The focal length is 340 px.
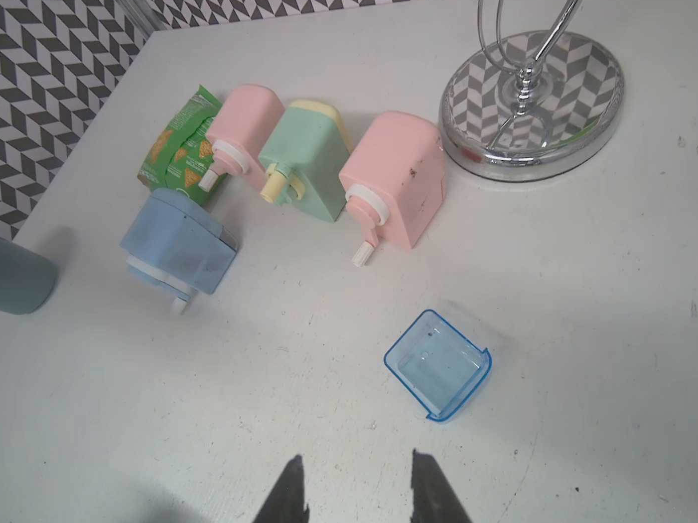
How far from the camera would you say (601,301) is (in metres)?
0.242

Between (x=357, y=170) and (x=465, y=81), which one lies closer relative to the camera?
(x=357, y=170)

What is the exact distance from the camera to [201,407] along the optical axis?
27.5 centimetres

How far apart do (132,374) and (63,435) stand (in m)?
0.084

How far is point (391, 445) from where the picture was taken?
0.231m

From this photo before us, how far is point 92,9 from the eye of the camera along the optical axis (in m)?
0.571

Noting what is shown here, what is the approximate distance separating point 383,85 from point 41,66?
0.561m

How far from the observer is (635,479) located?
0.197m

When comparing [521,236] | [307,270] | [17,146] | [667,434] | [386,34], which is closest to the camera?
[667,434]

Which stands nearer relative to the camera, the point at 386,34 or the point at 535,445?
the point at 535,445

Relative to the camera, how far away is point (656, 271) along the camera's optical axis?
242 mm

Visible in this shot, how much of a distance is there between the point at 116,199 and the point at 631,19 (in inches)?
23.41

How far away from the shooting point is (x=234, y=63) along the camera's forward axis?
48.8 cm

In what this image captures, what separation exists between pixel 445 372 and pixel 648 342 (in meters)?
0.126

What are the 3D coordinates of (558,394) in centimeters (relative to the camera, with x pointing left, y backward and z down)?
(-13.4, -22.3, 8.1)

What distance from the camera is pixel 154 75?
546 mm

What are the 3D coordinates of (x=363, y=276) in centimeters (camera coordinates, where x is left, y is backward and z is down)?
(-1.2, -29.0, 1.3)
